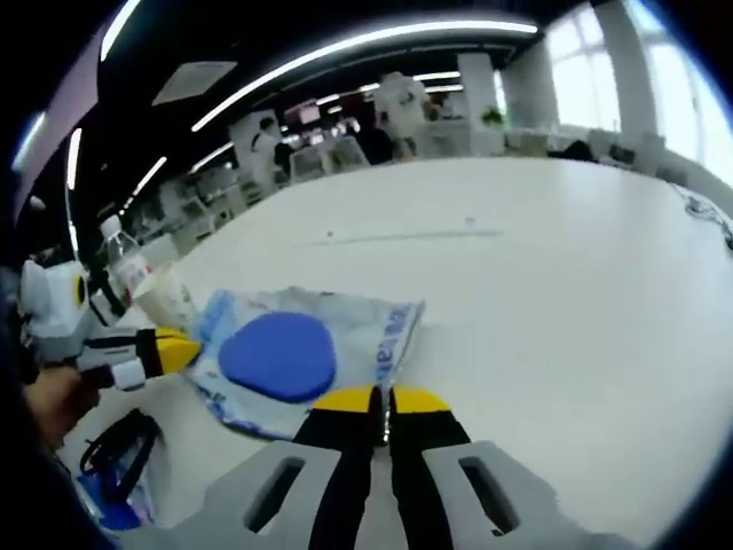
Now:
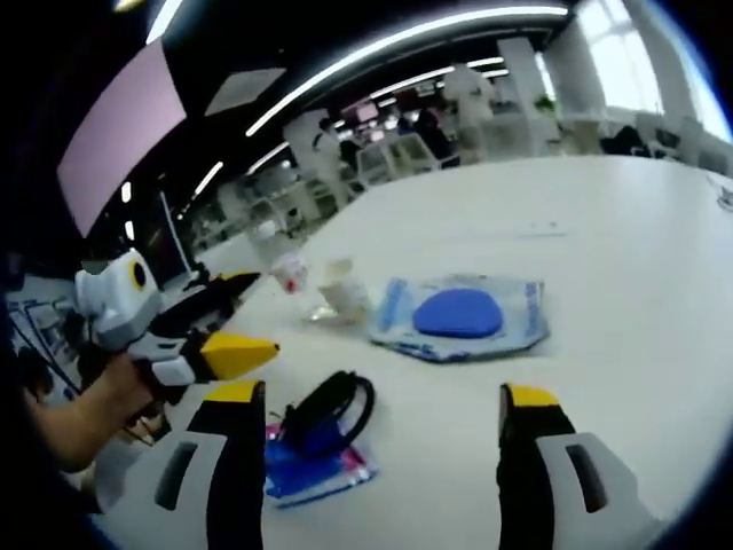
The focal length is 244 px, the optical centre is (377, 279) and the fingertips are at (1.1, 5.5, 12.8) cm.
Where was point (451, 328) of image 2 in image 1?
[259, 379]
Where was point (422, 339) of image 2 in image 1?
[221, 386]
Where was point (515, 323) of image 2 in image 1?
[355, 383]
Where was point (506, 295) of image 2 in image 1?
[356, 325]
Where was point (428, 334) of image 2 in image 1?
[232, 380]
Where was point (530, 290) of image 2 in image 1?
[396, 321]
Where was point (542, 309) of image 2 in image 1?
[403, 358]
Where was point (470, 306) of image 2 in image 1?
[293, 344]
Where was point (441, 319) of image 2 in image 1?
[250, 361]
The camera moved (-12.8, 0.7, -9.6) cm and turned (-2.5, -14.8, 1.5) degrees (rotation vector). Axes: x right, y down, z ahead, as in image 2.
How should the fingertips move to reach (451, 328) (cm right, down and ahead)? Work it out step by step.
In image 1: (259, 379)
Lens distortion: too large to triangulate
Estimated depth ≈ 26.2 cm
Right of the camera ≈ 8.4 cm
Down from the camera ≈ 5.6 cm
From the fingertips = (right, down, depth) - fingertips = (8.4, 5.6, 26.2) - (1.1, 5.5, 12.8) = (7.3, 0.1, 13.4) cm
Between the fingers? no
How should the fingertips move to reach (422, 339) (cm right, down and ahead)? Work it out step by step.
In image 1: (221, 386)
Lens distortion: too large to triangulate
Estimated depth ≈ 27.1 cm
Right of the camera ≈ 5.1 cm
Down from the camera ≈ 7.0 cm
From the fingertips = (right, down, depth) - fingertips = (5.1, 7.0, 27.1) - (1.1, 5.5, 12.8) = (4.0, 1.5, 14.3) cm
Between the fingers? no
